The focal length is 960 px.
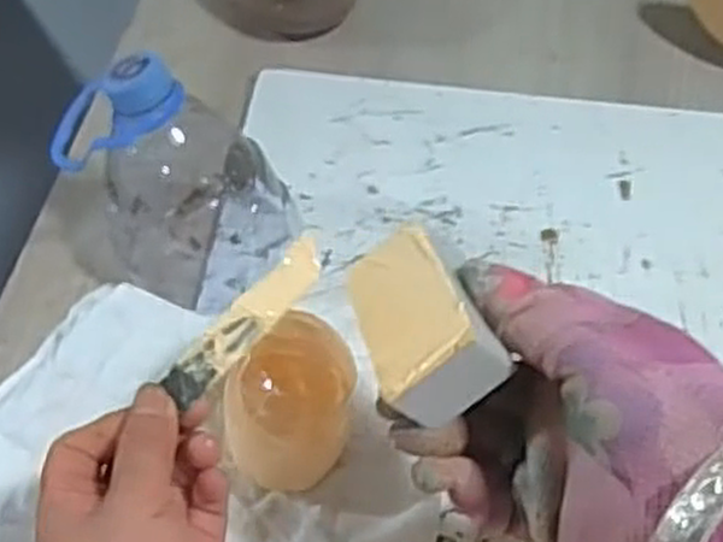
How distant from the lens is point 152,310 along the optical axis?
47.4cm

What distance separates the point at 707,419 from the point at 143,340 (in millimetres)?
299

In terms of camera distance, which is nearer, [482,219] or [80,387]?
[80,387]

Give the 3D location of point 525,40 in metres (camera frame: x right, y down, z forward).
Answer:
(0.121, -0.169, 0.725)

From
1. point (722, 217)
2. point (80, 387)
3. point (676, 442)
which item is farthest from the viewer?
point (722, 217)

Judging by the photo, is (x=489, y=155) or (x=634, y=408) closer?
(x=634, y=408)

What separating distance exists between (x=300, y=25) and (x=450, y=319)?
0.458 meters

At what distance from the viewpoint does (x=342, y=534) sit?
0.421 m

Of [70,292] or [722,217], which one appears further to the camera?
[722,217]

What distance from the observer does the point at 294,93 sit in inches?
25.68

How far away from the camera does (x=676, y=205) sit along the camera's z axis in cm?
60.4

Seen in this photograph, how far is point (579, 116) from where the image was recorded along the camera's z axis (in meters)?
0.656

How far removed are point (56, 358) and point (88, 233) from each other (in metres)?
0.124

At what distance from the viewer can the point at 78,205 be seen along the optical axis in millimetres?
573

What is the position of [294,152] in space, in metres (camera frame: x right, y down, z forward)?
(-0.043, -0.075, 0.610)

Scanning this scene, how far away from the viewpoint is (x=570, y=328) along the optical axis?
0.275 m

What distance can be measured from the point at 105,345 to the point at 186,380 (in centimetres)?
12.0

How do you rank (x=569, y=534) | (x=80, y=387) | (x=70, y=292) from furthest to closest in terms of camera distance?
(x=70, y=292), (x=80, y=387), (x=569, y=534)

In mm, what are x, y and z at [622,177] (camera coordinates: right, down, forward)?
(165, -59, 619)

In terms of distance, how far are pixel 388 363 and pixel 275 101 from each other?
379 millimetres

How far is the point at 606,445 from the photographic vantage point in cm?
25.5

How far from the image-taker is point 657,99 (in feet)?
2.277

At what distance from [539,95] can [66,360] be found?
0.385 m
